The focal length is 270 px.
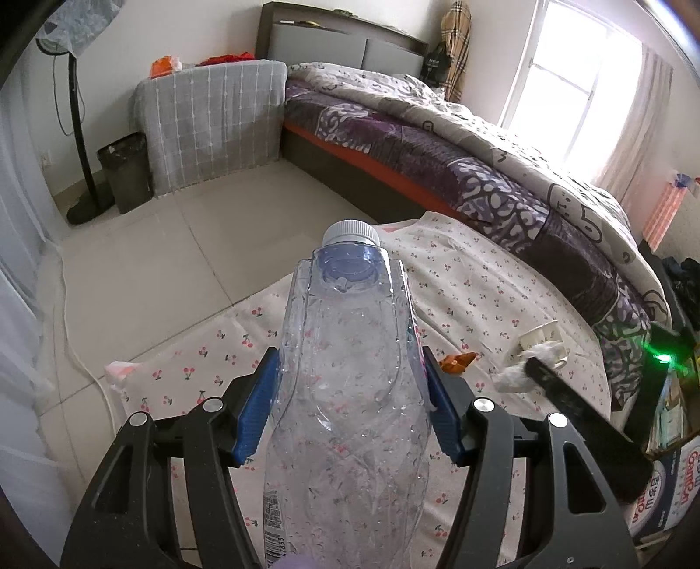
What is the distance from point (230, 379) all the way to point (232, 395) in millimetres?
219

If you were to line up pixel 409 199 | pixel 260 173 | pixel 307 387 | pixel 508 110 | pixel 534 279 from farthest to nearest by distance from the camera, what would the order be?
1. pixel 508 110
2. pixel 260 173
3. pixel 409 199
4. pixel 534 279
5. pixel 307 387

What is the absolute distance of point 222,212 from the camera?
2.935 feet

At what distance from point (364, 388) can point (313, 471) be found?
0.04 metres

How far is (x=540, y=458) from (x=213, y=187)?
123.5cm

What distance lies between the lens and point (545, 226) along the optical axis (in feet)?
1.71

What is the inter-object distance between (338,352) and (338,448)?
37 mm

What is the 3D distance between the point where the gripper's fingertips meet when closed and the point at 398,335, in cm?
3.5

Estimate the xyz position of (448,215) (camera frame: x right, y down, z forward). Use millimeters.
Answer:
(270, -194, 688)

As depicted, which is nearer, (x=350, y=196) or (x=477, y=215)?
(x=477, y=215)

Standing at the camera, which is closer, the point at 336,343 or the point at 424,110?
the point at 336,343

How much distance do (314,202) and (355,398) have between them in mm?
1017

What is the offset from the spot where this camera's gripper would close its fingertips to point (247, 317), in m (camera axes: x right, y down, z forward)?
(-0.128, 0.005, 0.190)

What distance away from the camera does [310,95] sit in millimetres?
1006

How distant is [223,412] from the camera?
0.227 feet

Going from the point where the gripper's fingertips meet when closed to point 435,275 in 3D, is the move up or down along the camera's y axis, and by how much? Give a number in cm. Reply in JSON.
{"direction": "up", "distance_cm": 5.3}

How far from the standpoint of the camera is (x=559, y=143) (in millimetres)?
1680

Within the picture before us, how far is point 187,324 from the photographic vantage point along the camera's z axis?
0.59 meters

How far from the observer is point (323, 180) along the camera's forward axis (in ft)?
3.64

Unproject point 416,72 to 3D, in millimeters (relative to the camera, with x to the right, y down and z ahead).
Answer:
(567, -1834, 1723)

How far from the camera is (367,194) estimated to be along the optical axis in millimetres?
933

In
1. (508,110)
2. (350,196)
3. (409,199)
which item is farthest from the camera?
(508,110)

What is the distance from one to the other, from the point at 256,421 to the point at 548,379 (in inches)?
8.99

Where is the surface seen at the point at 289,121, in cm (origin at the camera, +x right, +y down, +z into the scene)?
(-27.9, -75.9, 105.3)

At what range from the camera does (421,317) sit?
373mm

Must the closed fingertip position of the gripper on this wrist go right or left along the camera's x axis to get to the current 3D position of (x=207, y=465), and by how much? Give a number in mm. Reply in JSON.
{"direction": "left", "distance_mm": 35}

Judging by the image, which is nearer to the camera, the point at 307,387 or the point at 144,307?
the point at 307,387
